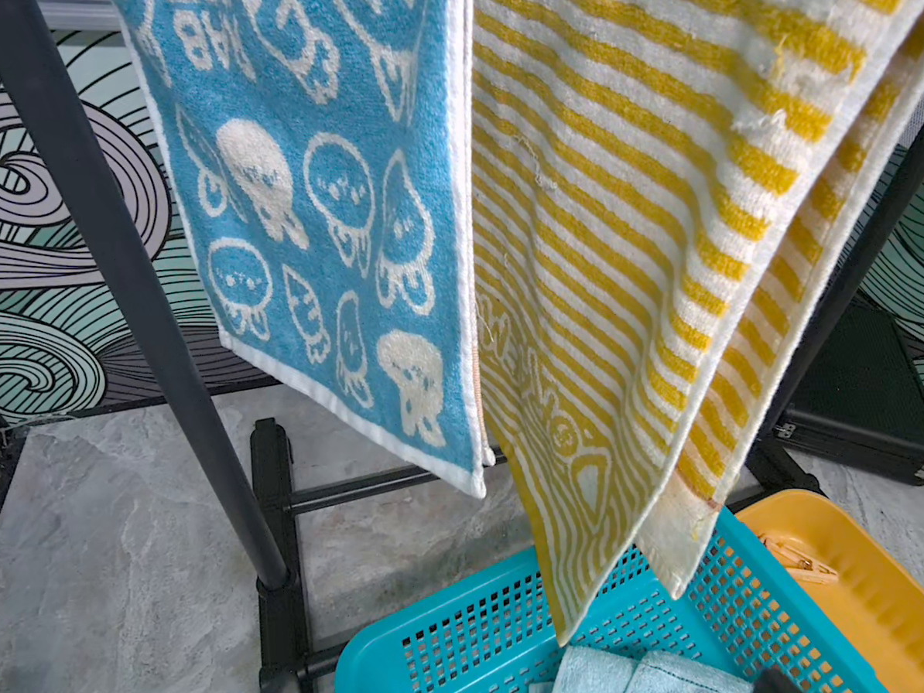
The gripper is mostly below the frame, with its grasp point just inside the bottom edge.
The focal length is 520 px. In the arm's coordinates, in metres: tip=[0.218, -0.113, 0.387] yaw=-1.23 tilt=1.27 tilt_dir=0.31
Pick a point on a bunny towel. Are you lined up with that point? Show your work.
Bunny towel: pixel (309, 184)
Where the gripper would land if it went straight down: below the image
Error right in the image ≈ -0.109 m
Error up in the image ≈ 0.226 m
Image right, in the arm's axes = (cos(yaw), sin(yaw)) = (cos(-1.23), sin(-1.23)) = (0.334, -0.942)
Image up, in the arm's axes = (-sin(yaw), cos(yaw)) = (0.942, 0.334)
Move = error right · image right + error up · image up = -0.109 · (0.334, -0.942) + 0.226 · (0.942, 0.334) = (0.176, 0.178) m
Target = tip + move = (0.218, -0.113) + (0.176, 0.178) = (0.394, 0.065) m
Distance to move = √(0.176² + 0.178²) = 0.250 m
Lined up (within 0.02 m)? 0.250 ≥ 0.02, so no
